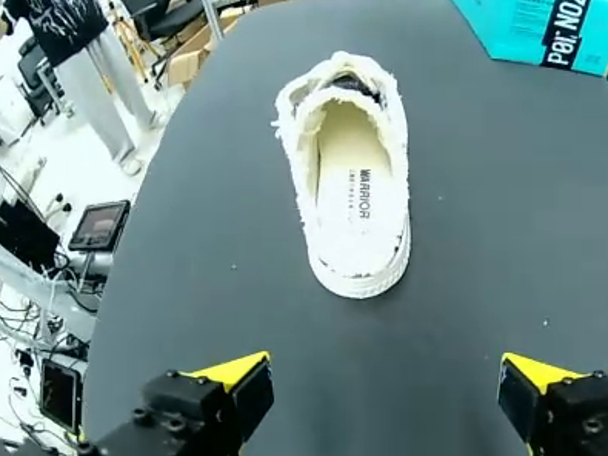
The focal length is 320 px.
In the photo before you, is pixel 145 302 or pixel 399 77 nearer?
pixel 145 302

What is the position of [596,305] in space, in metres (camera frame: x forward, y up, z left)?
(0.176, -0.065, -0.231)

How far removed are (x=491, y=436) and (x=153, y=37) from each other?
2786 mm

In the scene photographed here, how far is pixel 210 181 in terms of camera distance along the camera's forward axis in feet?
1.124

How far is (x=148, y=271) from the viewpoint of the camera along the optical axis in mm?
299

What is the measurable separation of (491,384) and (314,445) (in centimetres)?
13.0

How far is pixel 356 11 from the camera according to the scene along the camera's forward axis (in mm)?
531

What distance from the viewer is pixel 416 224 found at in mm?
258

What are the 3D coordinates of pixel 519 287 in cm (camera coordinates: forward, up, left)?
(20.6, -4.7, -16.4)

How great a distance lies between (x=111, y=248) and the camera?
37.07 inches

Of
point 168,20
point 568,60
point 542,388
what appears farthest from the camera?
point 168,20

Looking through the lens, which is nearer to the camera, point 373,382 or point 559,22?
point 373,382

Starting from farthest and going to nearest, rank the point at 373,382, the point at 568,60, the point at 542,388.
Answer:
the point at 568,60, the point at 373,382, the point at 542,388

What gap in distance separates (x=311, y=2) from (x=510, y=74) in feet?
1.577

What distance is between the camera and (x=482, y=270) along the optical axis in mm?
222

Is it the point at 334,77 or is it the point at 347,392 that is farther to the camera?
the point at 334,77

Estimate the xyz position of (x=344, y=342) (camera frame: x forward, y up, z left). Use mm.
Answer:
(221, -82, -26)

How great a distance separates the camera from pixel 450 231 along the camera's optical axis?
246mm

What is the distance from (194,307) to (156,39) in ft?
8.326

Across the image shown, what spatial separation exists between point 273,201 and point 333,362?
0.517 ft

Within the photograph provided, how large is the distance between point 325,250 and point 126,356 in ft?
0.712

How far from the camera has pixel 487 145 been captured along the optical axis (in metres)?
0.287

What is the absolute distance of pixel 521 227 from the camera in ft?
0.761
